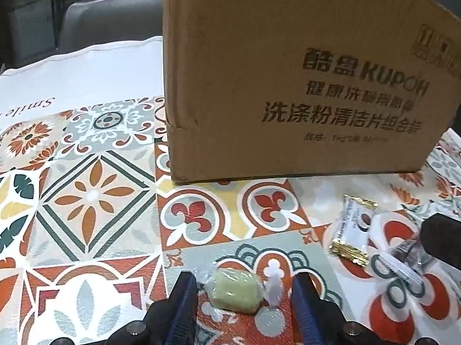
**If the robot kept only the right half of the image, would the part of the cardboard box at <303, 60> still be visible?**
yes

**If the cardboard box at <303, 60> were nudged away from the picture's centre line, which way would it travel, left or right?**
right

